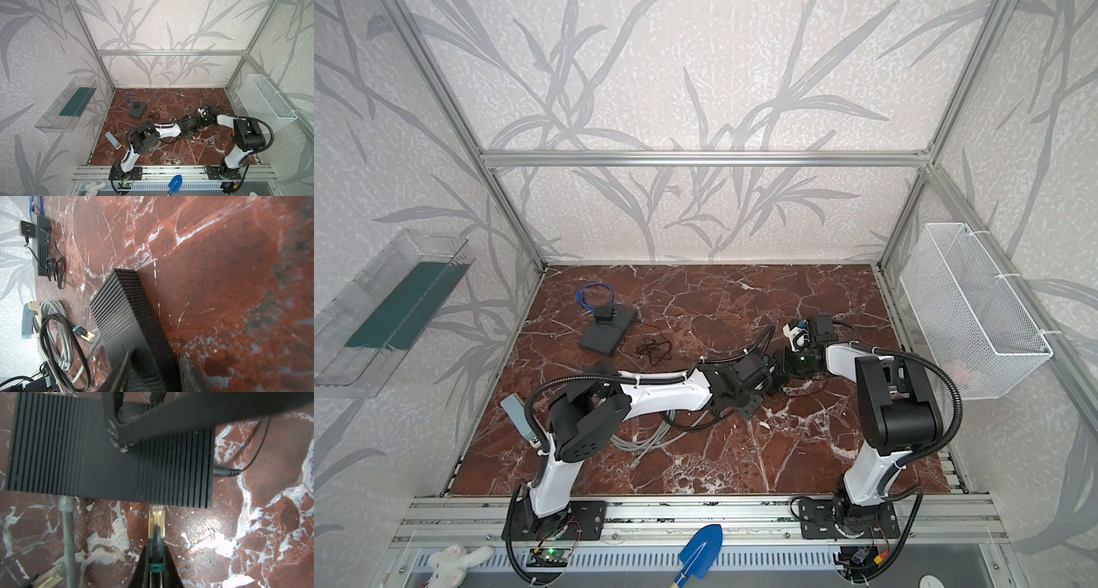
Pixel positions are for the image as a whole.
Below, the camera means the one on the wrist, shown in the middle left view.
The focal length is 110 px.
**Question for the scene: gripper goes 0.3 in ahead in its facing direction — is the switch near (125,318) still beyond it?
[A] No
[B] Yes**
[B]

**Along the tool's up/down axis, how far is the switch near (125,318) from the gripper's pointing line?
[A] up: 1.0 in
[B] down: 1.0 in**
[A]

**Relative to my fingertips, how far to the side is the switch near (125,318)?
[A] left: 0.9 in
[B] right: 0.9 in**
[A]

